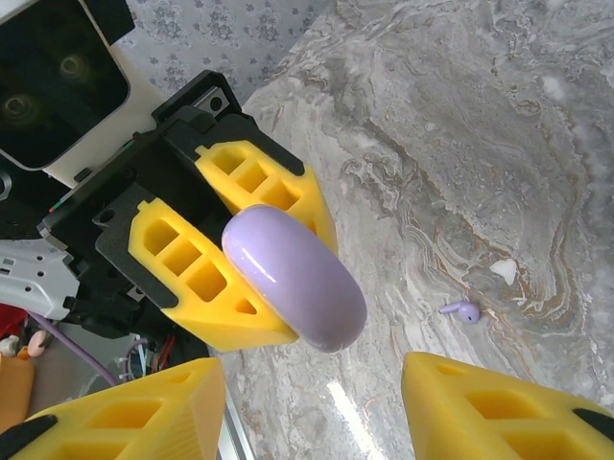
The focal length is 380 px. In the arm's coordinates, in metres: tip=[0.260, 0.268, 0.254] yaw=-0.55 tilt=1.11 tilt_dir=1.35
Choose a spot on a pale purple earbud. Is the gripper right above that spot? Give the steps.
Pale purple earbud: at (467, 310)
Where the gripper would land: (501, 429)
Error right in the picture ≈ 0.000 m
Error up in the picture ≈ 0.084 m
Picture right, in the arm's axes = (cos(yaw), sin(yaw)) = (cos(-0.55), sin(-0.55)) = (0.853, -0.523)
Picture up, in the arm's axes = (-sin(yaw), cos(yaw)) = (0.523, 0.853)
Move = error right · picture right + error up · picture up = 0.000 · (0.853, -0.523) + 0.084 · (0.523, 0.853) = (0.044, 0.072) m
Goal = tip + move = (0.260, 0.268) + (0.044, 0.072) = (0.304, 0.340) m
Distance to move = √(0.044² + 0.072²) = 0.084 m
Lined up (within 0.02 m)? 0.084 ≥ 0.02, so no
